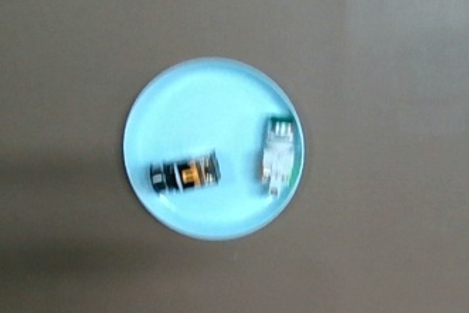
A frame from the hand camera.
**Tell me how wide the light blue plate at [201, 106] is. Use cm. Roughly is fine.**
19 cm.

**Estimate the camera's range to the light blue plate at [201, 106]. Use cm. Roughly is fine.**
57 cm.

